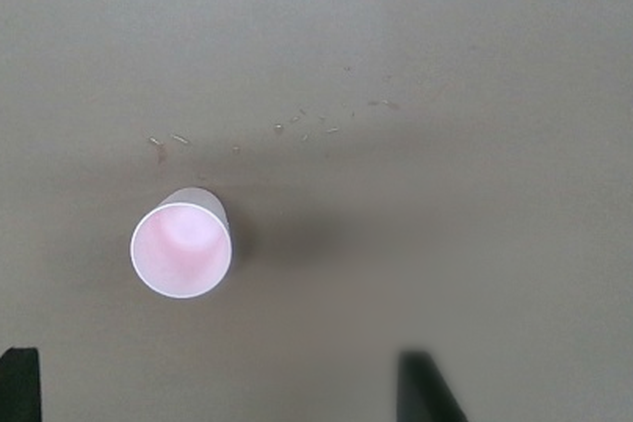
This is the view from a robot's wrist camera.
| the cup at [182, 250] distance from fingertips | 37.2 cm. |
